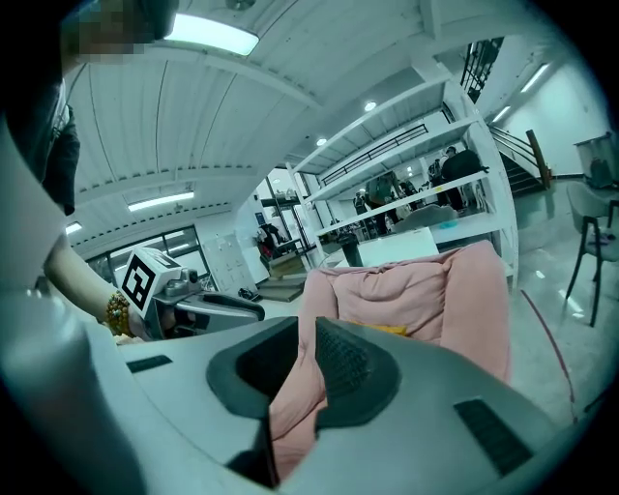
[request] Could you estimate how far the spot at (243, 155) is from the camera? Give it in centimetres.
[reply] 246.7 cm.
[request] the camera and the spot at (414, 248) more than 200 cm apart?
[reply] Nope.
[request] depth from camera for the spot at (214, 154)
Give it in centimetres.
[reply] 204.8 cm.
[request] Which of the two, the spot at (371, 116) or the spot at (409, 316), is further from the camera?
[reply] The spot at (371, 116).
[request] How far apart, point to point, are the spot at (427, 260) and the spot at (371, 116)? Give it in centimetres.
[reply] 144.1 cm.
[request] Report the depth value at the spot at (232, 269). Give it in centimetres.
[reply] 371.7 cm.
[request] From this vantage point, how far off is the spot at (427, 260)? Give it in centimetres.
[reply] 34.1 cm.
